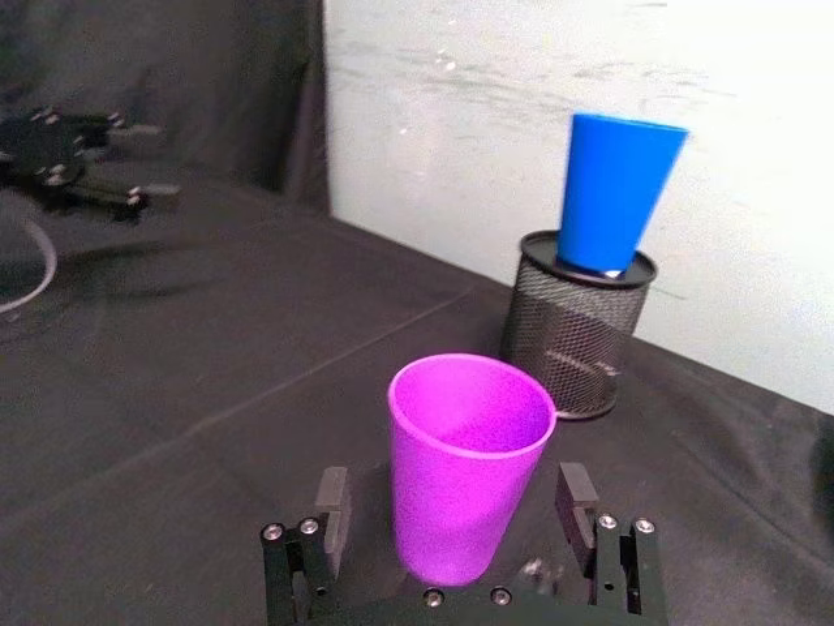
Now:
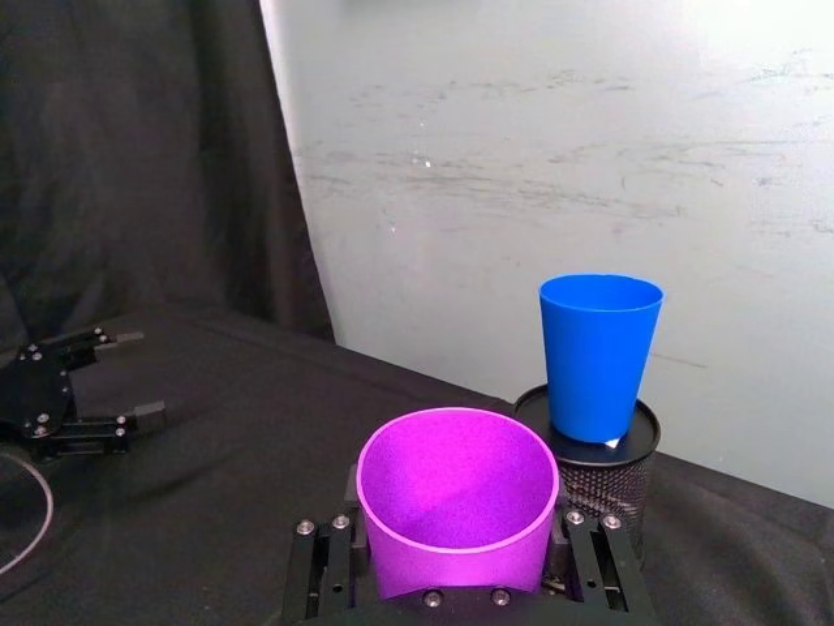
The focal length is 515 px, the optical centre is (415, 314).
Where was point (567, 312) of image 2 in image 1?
[597, 126]
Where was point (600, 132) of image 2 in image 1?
[631, 49]
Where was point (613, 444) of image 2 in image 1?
[612, 274]
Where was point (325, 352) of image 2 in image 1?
[324, 221]
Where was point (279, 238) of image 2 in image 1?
[286, 121]
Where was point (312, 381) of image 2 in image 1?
[310, 239]
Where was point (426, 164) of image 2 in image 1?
[449, 66]
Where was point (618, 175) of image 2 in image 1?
[639, 96]
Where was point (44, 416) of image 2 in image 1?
[60, 167]
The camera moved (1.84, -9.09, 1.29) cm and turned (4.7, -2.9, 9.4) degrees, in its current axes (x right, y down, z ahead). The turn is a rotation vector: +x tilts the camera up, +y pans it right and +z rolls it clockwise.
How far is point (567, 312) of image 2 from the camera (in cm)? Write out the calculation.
Same point in image 1: (597, 126)
Lens distortion: small
With the camera's turn undone = (597, 126) rotated by (-4.7, 2.9, -9.4) degrees = (591, 141)
Parallax in y = 141 - 312 = -171 px
Pixels from centre = 141 - 314 = -173 px
Depth = (focal length * move down - pixels from centre * move ahead) / parallax = (515 * (-9.09) - (-173) * 1.29) / (-171) = (-4681.35 - (-223.17)) / (-171) = -4458.18 / (-171) = 26.1 cm
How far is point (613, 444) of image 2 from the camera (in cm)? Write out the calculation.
Same point in image 1: (612, 274)
Lens distortion: small
With the camera's turn undone = (612, 274) rotated by (-4.7, 2.9, -9.4) degrees = (635, 282)
Parallax in y = 282 - 444 = -162 px
Pixels from centre = 282 - 314 = -32 px
Depth = (focal length * move down - pixels from centre * move ahead) / parallax = (515 * (-9.09) - (-32) * 1.29) / (-162) = (-4681.35 - (-41.28)) / (-162) = -4640.07 / (-162) = 28.6 cm
